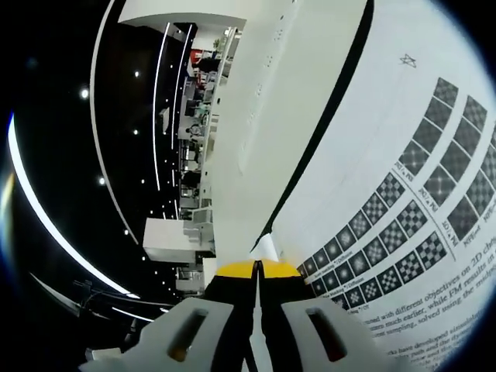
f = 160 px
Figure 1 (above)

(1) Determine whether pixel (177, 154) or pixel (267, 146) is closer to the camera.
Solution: pixel (267, 146)
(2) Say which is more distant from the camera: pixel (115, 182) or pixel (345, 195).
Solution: pixel (115, 182)
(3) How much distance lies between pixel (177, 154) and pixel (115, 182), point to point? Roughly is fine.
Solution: 2891 millimeters
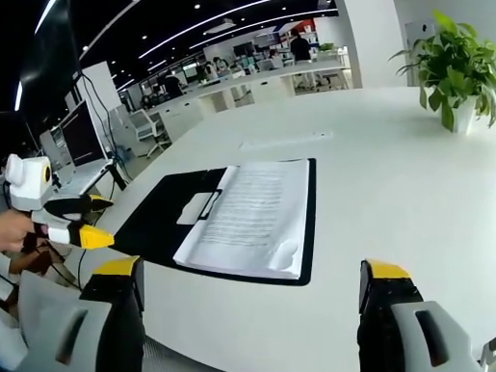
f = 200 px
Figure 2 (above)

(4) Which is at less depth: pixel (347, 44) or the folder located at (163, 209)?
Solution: the folder located at (163, 209)
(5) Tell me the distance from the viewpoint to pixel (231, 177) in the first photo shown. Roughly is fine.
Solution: 326 millimeters
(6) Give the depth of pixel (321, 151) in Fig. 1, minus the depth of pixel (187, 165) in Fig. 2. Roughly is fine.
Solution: -607 millimeters
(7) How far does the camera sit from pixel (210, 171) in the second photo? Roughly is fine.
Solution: 584 millimeters
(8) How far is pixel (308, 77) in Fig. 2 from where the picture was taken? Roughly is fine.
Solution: 3918 millimeters
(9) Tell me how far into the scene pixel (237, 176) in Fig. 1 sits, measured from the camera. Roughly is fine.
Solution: 281 millimeters
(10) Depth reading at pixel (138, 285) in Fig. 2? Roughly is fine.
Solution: 82 millimeters
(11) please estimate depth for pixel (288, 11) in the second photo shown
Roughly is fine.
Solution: 4424 millimeters
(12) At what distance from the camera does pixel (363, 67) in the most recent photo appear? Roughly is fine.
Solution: 2031 millimeters
